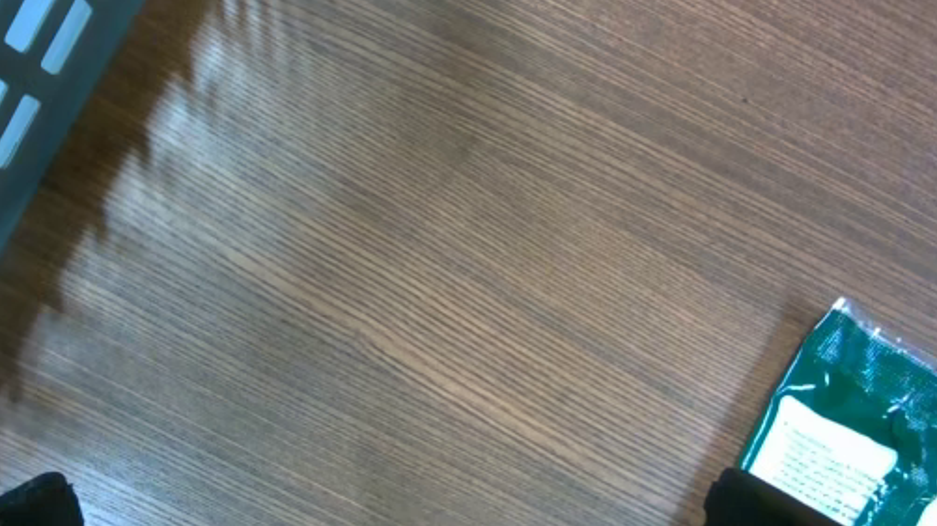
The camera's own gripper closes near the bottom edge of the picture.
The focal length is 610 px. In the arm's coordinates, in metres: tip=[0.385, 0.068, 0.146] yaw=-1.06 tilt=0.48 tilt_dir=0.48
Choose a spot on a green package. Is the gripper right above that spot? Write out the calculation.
Green package: pixel (870, 442)
Where the gripper would land: (388, 381)
Gap right in the image ~ 0.203 m
Gap up in the image ~ -0.024 m
Image right, in the arm's axes = (cos(yaw), sin(yaw)) = (cos(-1.06), sin(-1.06)) = (0.489, -0.872)
Image up, in the arm's axes = (-sin(yaw), cos(yaw)) = (0.872, 0.489)
Move = gap right * image right + gap up * image up = 0.203 * (0.489, -0.872) + (-0.024) * (0.872, 0.489) = (0.078, -0.189) m
New position = tip + move = (0.385, 0.068) + (0.078, -0.189) = (0.463, -0.121) m
Distance to move = sqrt(0.078**2 + (-0.189)**2) = 0.204 m
Lined up (within 0.02 m)? 0.204 >= 0.02, so no
